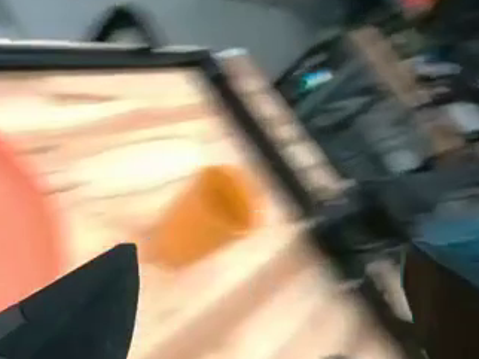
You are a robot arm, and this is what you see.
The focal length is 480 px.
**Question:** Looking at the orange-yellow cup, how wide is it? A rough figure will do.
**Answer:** 6 cm

